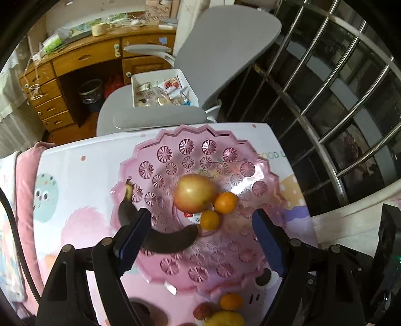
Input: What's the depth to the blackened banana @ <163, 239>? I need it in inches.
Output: 7.4 in
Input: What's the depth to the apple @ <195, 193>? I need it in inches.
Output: 8.7 in
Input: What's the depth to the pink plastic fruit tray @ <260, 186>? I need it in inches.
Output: 10.6 in
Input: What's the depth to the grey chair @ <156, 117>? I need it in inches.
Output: 12.8 in
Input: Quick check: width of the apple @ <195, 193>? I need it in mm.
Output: 67 mm
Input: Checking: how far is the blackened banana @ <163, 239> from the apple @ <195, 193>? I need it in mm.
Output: 80 mm
